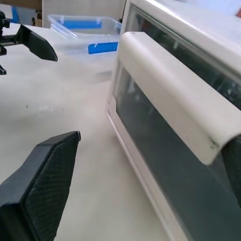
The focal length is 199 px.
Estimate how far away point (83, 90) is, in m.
0.39
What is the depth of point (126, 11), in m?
0.22
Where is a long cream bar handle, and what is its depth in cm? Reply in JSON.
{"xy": [178, 96], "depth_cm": 10.9}
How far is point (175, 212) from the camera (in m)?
0.18
